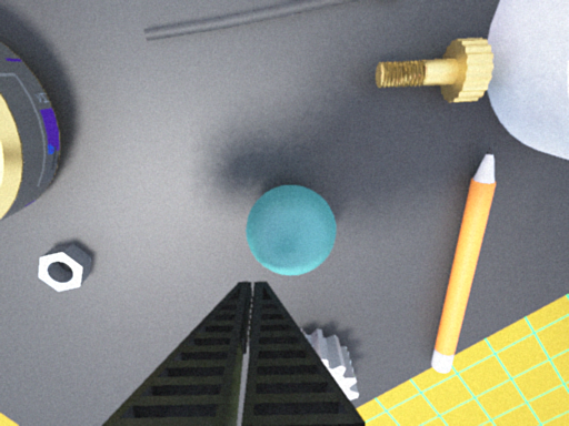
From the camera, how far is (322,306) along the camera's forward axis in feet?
0.67

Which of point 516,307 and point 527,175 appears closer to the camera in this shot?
point 527,175

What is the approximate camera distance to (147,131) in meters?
0.17

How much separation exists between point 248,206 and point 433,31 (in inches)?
4.40

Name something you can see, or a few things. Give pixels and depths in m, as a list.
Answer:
- pen (465, 262): 0.184 m
- bolt (453, 71): 0.144 m
- nut (61, 275): 0.185 m
- ball (290, 230): 0.143 m

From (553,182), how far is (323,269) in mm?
121

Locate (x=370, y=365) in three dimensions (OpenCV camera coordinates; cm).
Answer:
(5.2, 9.1, 22.0)

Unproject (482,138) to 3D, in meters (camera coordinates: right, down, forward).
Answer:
(0.093, -0.035, 0.171)

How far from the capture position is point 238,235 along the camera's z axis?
18.5 centimetres

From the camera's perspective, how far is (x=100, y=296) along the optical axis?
0.20 m

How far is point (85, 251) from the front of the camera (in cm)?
18.5

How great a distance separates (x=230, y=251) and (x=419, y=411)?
0.548 ft

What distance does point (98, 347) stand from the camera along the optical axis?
20.8 centimetres

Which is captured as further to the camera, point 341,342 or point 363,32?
point 341,342

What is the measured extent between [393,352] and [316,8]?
186 millimetres

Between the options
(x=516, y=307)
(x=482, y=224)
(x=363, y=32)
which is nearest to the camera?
(x=363, y=32)

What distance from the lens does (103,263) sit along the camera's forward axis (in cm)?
18.8

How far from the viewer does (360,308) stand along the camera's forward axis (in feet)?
0.67
